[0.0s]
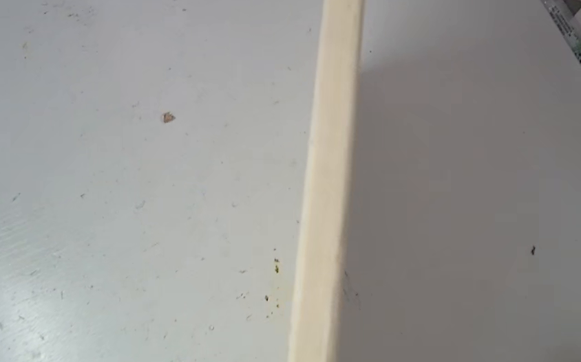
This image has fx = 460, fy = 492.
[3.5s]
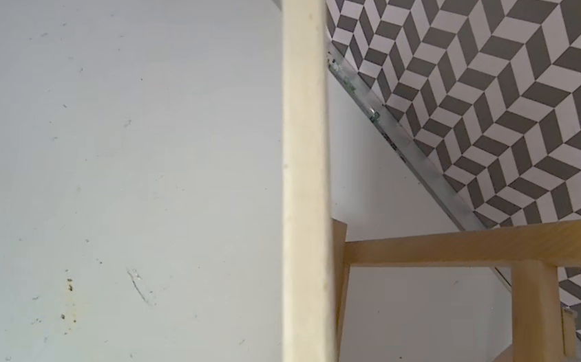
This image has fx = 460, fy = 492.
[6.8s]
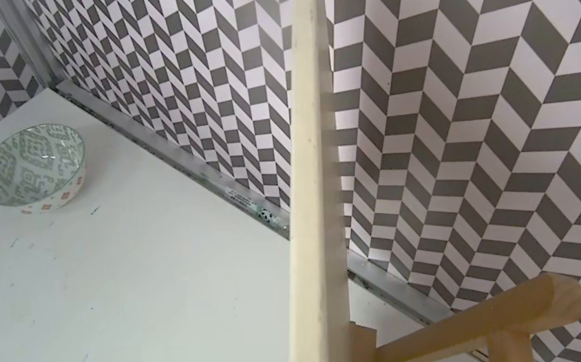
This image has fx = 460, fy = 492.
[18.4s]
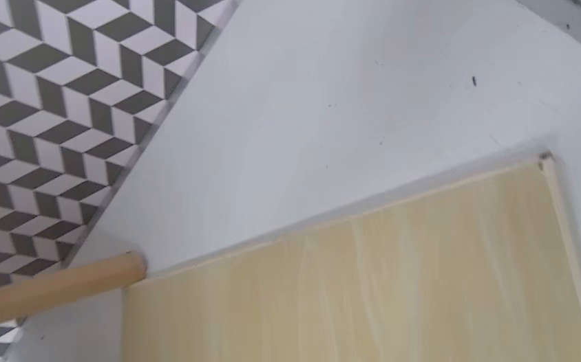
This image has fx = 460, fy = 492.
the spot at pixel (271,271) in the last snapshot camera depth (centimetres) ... 27.2
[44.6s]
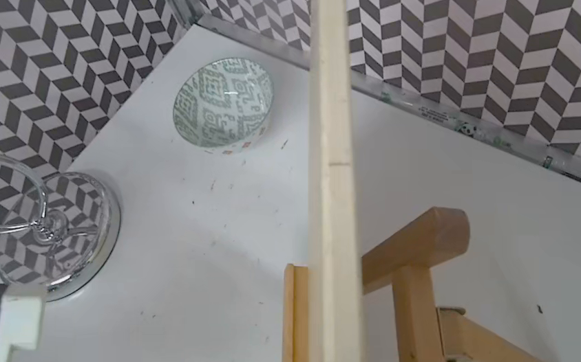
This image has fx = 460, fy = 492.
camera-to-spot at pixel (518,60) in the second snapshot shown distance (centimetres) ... 37.1
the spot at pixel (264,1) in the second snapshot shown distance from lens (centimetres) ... 57.2
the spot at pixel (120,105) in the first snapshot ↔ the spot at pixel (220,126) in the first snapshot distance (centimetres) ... 9.1
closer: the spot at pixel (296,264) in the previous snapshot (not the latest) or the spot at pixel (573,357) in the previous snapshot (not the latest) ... spot at pixel (573,357) in the previous snapshot (not the latest)
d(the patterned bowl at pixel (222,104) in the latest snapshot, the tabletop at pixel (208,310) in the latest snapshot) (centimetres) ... 24.5
